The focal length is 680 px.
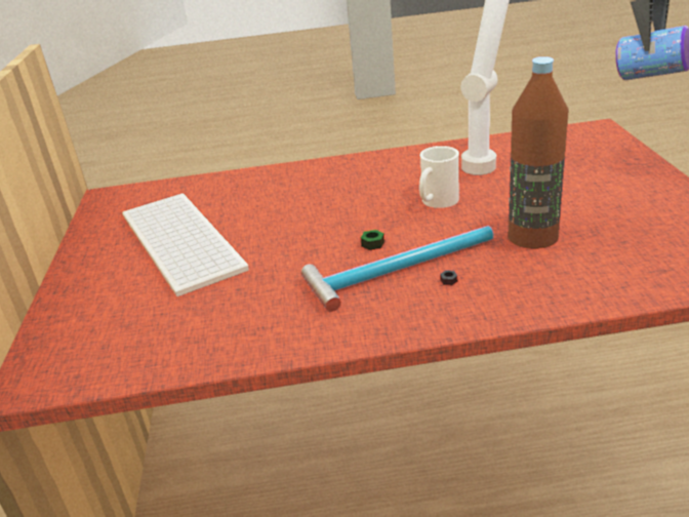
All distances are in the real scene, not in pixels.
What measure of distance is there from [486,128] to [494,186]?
120 millimetres

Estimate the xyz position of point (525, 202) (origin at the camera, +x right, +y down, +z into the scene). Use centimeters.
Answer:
(30.0, -9.2, 111.2)

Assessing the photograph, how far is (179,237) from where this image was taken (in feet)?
4.187

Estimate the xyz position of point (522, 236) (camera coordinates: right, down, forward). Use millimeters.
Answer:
(304, -38, 1148)

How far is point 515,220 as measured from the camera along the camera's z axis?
1145 millimetres

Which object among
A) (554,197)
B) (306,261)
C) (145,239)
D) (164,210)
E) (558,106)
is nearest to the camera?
(558,106)

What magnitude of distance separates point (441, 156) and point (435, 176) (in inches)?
2.73

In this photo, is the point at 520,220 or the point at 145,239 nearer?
the point at 520,220

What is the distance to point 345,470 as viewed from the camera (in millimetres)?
1597

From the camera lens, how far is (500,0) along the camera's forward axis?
1225mm

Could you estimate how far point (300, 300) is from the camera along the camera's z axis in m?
1.092

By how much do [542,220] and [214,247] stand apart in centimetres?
58.0

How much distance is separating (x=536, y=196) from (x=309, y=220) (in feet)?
1.457

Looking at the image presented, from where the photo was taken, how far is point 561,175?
1.094 meters

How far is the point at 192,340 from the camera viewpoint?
1.030 meters

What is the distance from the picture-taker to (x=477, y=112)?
1.356 m

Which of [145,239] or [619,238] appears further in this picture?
[145,239]
